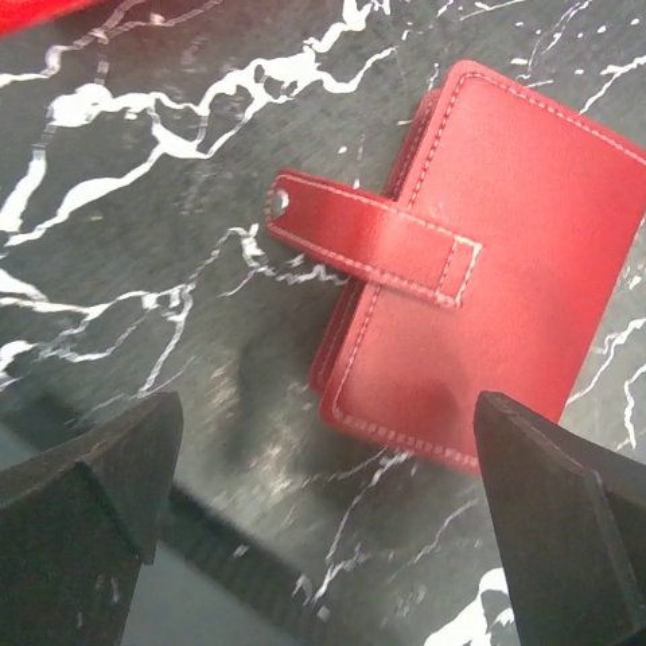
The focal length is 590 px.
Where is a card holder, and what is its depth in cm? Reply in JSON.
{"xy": [517, 242], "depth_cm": 16.0}
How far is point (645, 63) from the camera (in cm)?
18.5
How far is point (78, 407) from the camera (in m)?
0.20
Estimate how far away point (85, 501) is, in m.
0.10
